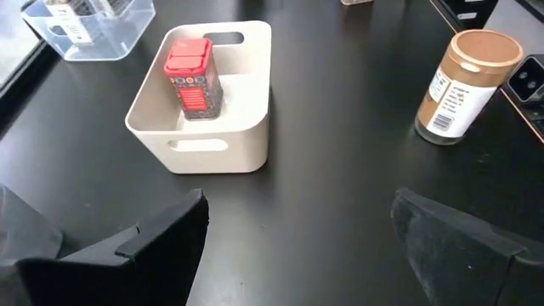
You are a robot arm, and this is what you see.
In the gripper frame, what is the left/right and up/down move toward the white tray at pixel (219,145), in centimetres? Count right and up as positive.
(-6.8, -3.4)
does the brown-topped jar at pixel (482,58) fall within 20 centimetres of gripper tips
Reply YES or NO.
NO
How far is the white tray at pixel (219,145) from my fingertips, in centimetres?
19.4
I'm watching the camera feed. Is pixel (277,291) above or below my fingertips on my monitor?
below
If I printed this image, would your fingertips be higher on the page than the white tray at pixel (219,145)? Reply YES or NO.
NO
